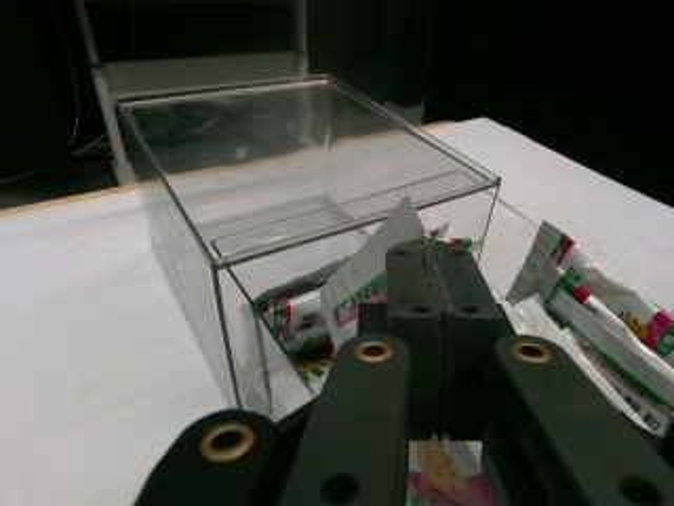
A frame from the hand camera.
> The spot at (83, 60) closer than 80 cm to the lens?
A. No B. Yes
A.
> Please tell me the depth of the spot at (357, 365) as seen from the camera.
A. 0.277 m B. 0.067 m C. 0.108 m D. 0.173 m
B.
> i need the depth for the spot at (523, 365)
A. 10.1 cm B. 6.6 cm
B.
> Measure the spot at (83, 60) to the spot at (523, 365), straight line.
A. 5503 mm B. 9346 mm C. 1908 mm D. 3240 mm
C.
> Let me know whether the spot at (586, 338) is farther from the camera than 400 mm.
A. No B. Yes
A.
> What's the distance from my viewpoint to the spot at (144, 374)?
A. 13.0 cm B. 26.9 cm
B.
